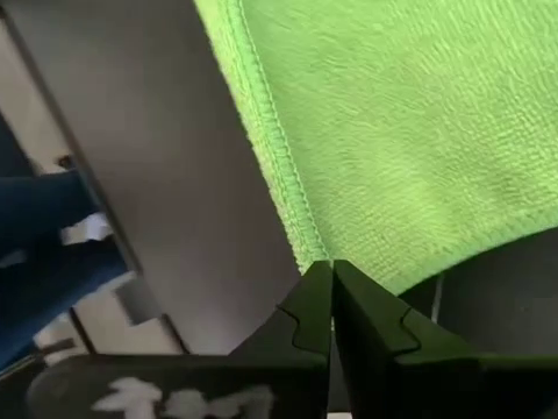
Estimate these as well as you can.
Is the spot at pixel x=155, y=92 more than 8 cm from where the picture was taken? yes
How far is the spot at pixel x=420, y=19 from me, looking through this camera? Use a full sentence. From where the picture was taken, the spot at pixel x=420, y=19 is about 10.8 cm away.
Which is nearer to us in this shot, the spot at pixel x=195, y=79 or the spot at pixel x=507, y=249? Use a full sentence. Of the spot at pixel x=195, y=79 and the spot at pixel x=507, y=249, the camera is closer to the spot at pixel x=507, y=249.
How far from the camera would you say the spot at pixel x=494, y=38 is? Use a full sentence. From the lens, the spot at pixel x=494, y=38 is about 10.2 cm away.
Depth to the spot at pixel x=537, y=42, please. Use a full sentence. The camera sees the spot at pixel x=537, y=42 at a depth of 9.8 cm.
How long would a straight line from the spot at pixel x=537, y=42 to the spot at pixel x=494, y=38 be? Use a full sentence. Measured point to point, the spot at pixel x=537, y=42 and the spot at pixel x=494, y=38 are 1.1 cm apart.
